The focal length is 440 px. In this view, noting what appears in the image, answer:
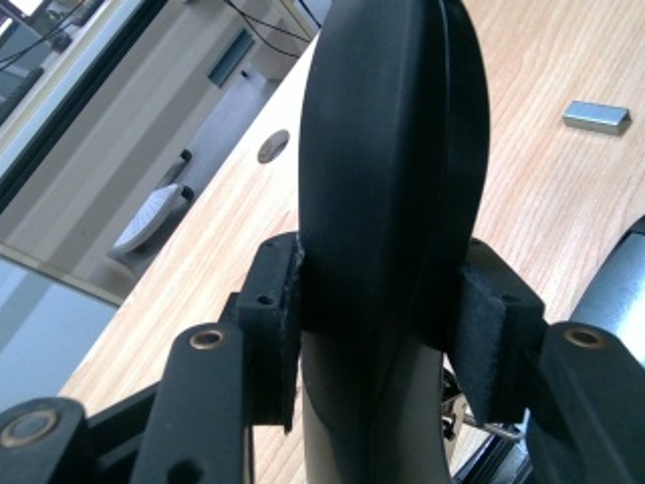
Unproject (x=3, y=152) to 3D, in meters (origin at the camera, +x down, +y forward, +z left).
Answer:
(-0.232, 1.123, 0.825)

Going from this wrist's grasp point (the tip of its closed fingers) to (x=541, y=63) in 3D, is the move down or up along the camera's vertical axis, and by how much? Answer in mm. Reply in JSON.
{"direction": "up", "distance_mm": 140}

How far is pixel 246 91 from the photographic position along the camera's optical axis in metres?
2.185

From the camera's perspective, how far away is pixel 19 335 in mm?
1296

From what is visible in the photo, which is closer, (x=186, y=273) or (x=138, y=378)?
(x=138, y=378)

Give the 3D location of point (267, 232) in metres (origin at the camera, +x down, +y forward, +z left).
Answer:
(-0.009, 0.431, 0.054)

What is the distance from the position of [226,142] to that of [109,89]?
73.3cm

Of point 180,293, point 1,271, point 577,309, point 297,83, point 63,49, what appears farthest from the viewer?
point 63,49

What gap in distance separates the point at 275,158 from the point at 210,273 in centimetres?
14.7

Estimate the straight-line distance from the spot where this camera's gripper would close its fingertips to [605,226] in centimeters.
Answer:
19.1

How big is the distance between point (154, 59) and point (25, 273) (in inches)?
30.04

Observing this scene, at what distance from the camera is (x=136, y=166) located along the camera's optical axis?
1.464 m

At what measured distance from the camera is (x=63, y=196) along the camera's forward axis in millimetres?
1332

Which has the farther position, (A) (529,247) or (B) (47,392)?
(B) (47,392)

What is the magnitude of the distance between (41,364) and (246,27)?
1302 millimetres

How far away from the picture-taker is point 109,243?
1457 mm

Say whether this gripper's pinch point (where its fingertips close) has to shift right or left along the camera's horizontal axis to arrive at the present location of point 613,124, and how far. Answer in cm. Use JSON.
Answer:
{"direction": "right", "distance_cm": 16.1}

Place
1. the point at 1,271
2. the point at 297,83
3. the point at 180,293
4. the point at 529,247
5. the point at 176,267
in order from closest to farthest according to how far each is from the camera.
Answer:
1. the point at 529,247
2. the point at 180,293
3. the point at 176,267
4. the point at 297,83
5. the point at 1,271

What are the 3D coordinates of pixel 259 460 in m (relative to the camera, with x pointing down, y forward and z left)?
(0.151, 0.300, 0.044)

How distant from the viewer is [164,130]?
149.3 cm

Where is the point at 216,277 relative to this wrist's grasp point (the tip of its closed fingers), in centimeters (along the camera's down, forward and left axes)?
(2.9, 33.2, 11.7)

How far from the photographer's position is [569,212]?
0.254 m

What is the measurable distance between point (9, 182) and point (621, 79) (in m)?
1.111

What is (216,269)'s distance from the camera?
0.453 m

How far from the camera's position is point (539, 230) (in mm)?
260

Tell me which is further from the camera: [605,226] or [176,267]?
[176,267]

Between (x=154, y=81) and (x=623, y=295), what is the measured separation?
150.5cm
